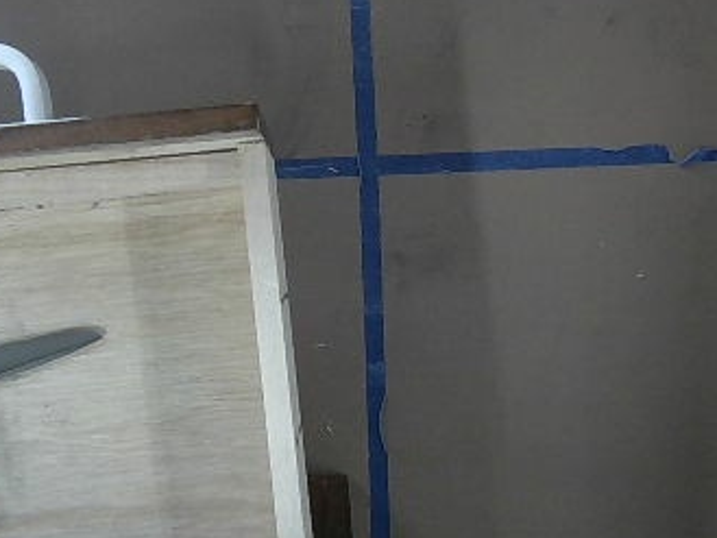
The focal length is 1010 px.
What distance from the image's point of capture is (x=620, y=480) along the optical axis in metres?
0.522

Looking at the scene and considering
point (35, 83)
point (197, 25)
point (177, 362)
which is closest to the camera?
point (35, 83)

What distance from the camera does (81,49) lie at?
497 millimetres

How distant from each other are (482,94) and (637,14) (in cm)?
8.6

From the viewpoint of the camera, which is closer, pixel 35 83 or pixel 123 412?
pixel 35 83

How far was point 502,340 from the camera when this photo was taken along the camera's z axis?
514 millimetres

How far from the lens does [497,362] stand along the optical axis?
0.515 metres

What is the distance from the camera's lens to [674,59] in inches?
19.73

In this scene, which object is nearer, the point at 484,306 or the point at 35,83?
the point at 35,83

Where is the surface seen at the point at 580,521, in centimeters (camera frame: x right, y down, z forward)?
(11.8, 13.4, 52.4)

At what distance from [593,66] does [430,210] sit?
0.354 ft

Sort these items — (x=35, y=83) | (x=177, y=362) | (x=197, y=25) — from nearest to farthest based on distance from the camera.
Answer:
(x=35, y=83), (x=177, y=362), (x=197, y=25)

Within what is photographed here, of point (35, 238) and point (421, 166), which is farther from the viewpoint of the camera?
point (421, 166)

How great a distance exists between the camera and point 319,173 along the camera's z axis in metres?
0.504

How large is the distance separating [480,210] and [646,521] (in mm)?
189

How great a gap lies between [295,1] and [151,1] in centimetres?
6.9

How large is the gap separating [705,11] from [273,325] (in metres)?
0.290

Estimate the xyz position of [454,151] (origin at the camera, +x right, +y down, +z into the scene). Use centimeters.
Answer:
(4.8, -5.9, 50.4)

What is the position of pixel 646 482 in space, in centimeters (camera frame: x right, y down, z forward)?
(15.2, 11.3, 52.3)

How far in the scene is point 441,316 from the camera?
1.681 ft

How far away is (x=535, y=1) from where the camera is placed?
49.7 centimetres

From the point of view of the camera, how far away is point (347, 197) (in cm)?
50.6

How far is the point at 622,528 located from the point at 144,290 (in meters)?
0.292
